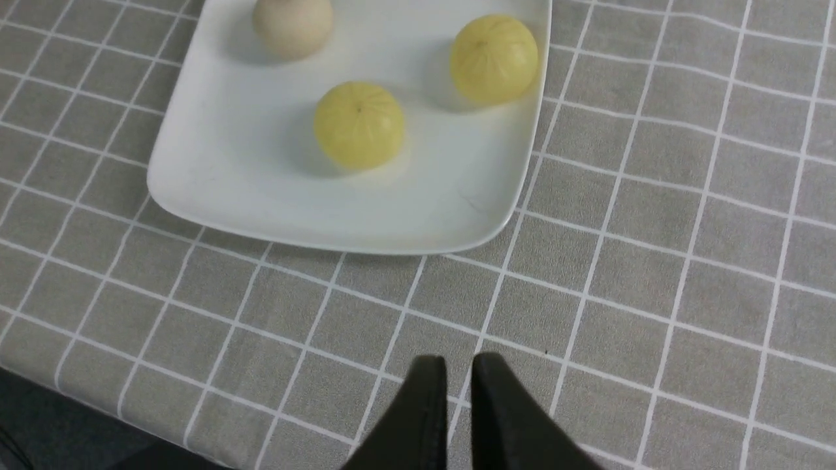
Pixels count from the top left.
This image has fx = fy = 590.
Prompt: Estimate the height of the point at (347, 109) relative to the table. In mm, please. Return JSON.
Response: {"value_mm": 46}

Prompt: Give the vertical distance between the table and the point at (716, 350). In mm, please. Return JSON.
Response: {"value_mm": 0}

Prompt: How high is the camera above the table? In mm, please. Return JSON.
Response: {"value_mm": 341}

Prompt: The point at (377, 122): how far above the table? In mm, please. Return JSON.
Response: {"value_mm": 41}

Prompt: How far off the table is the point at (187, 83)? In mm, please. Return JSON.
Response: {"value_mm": 18}

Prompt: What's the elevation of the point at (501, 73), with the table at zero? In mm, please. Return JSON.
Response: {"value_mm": 40}

